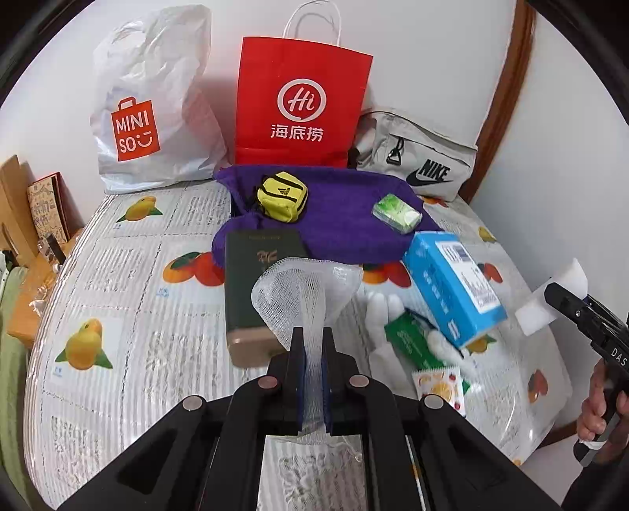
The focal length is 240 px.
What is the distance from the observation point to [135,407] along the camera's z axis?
15.1cm

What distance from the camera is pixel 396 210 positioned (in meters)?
0.381

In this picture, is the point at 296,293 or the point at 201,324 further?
the point at 201,324

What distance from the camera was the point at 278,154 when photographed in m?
0.419

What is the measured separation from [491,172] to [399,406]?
0.846 metres

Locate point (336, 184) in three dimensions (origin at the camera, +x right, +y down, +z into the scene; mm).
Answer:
(50, -170, 441)

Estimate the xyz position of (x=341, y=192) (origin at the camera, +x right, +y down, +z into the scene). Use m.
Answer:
(0.058, -0.150, 0.433)

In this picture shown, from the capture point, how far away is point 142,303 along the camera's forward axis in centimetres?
22.1

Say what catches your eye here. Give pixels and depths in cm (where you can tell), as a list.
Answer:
- purple towel (346, 224): 36.7 cm
- fruit-print bedspread (118, 275): 23.4 cm
- white mesh net (303, 291)

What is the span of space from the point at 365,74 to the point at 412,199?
0.254m

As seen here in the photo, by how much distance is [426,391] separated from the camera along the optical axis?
0.640 feet

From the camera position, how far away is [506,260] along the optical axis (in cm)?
43.2

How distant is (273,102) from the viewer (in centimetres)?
33.8

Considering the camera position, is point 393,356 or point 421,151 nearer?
point 393,356

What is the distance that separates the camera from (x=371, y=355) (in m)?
0.205

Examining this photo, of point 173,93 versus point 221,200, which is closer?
point 173,93

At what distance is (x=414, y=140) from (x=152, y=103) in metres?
0.489

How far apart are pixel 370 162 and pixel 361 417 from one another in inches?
20.23
